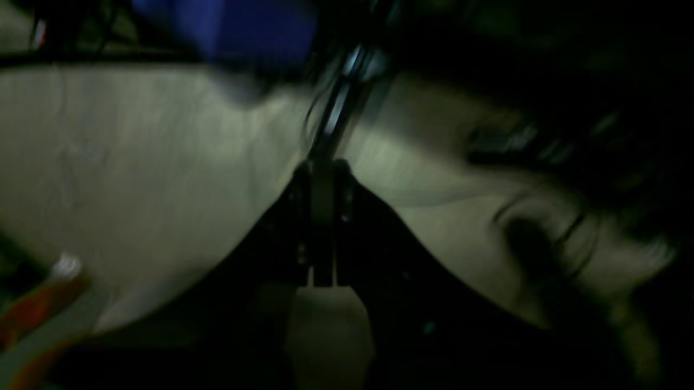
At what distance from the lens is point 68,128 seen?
26.6 cm

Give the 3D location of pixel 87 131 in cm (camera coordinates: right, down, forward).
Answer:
(-23.3, -5.7, 26.3)

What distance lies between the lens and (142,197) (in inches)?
10.88

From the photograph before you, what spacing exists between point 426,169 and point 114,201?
294mm

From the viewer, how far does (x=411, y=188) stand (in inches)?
7.89

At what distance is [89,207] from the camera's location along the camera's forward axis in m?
0.299

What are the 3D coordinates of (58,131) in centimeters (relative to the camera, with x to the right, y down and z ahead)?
(-26.6, -5.9, 27.0)

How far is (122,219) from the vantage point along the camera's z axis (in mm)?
294

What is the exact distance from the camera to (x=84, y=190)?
29.1 centimetres

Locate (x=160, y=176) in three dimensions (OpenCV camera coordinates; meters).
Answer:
(-0.166, -0.017, 0.262)

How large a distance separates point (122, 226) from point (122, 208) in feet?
0.073

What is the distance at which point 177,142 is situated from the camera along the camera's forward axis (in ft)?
0.801

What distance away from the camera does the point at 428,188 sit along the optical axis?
19.8 cm

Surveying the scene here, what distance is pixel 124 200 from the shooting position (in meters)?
0.283
